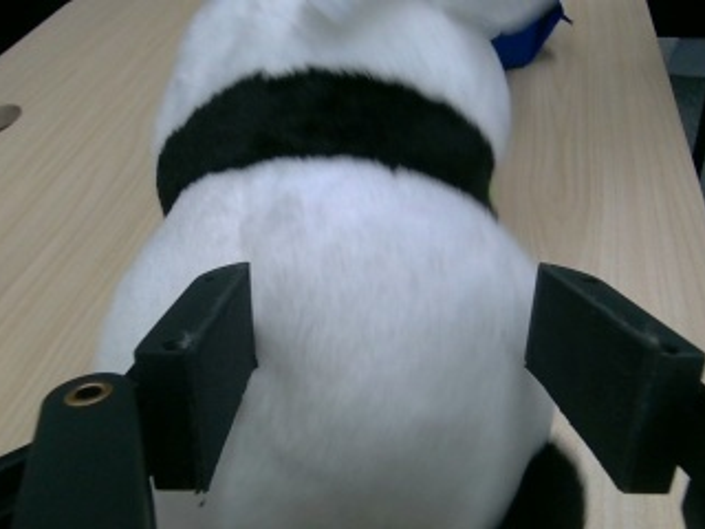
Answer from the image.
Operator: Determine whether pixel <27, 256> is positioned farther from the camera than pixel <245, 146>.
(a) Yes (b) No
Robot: a
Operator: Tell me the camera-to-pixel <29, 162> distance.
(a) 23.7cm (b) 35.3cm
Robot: b
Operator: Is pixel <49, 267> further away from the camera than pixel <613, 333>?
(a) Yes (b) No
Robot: a
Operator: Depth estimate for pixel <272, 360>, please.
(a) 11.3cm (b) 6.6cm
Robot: a
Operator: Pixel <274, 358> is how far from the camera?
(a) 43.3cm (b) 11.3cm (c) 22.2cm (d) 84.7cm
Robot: b
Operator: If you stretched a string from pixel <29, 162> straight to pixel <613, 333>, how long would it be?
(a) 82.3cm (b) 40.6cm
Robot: b
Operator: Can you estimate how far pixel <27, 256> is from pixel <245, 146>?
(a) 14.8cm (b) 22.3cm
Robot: b
